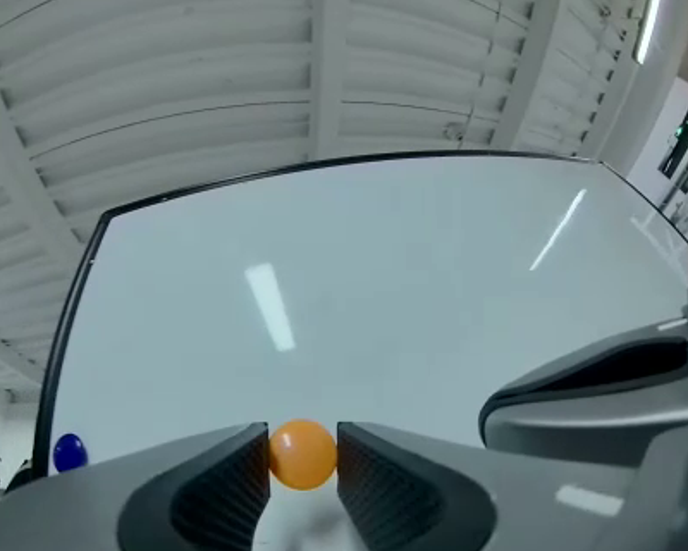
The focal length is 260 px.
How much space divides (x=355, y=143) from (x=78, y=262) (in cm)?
193.5

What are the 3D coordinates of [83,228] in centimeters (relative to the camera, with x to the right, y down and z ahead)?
(-158.4, -33.5, 112.4)

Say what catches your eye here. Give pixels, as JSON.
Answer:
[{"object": "orange magnet", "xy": [303, 453]}, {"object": "whiteboard", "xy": [429, 288]}]

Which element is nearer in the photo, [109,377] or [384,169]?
[109,377]

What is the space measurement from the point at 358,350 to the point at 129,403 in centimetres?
16.0

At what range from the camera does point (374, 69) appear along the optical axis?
4.103 ft

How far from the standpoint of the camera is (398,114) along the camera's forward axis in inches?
59.35

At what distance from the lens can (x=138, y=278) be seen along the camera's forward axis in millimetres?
196

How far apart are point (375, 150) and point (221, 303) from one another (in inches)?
67.14

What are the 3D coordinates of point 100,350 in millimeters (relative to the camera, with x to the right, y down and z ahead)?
(-189, 57, 145)

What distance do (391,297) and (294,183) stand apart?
0.646ft

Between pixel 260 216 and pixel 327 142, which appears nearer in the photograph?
pixel 260 216

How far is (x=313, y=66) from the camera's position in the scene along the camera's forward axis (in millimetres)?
1093

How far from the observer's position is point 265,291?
192mm

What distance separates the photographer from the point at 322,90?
3.583 feet

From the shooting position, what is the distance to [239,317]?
0.582 ft

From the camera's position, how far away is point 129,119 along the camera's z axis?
0.913 meters

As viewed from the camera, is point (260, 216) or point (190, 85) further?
point (190, 85)
